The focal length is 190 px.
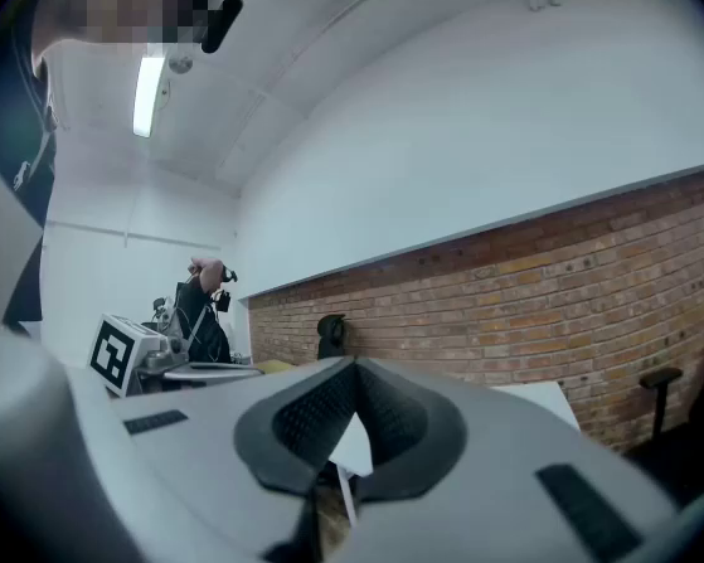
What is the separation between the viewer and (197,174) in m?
1.887

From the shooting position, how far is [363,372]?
102mm

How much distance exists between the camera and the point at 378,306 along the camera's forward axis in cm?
106.0

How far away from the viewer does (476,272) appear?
0.734m

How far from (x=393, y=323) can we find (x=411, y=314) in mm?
113

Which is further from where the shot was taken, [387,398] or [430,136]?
[430,136]

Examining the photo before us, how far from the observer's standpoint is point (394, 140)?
2.792 ft

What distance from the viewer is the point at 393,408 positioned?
0.079 m

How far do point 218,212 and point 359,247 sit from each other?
2.277 metres

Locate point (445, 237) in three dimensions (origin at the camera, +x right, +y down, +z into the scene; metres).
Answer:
(0.382, -0.179, 0.717)

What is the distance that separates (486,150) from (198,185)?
3.021 metres

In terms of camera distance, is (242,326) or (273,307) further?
(242,326)

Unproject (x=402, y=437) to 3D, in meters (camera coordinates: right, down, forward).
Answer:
(0.021, 0.069, 0.071)

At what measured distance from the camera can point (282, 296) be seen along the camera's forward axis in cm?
171.4

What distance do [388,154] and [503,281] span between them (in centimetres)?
84.2

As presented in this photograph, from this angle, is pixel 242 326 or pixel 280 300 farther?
pixel 242 326

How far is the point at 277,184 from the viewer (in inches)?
64.06
